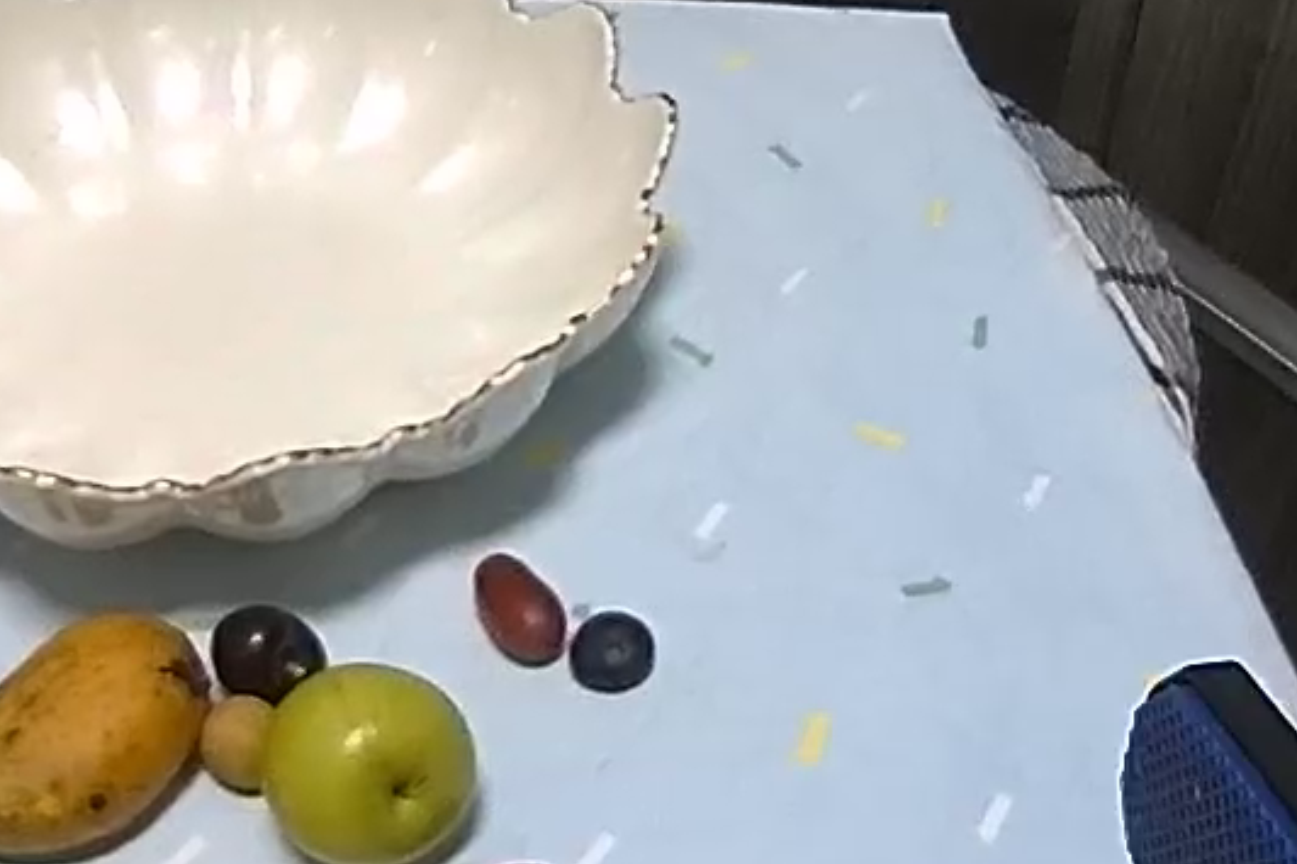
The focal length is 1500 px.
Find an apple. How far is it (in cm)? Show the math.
Pixel: (366, 753)
Edge pixels: (267, 762), (478, 780)
Apparent size = sqrt((478 - 267)^2 + (780 - 762)^2) = 212 px
Physical size: about 4.6 cm
Distance from the camera = focal length * physical size / apparent size = 1500 * 4.6 / 212 = 32.5 cm
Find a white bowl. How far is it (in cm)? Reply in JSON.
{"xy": [191, 237], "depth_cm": 51.2}
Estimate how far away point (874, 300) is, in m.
0.48
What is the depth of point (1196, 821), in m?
0.09
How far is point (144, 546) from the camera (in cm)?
40.8
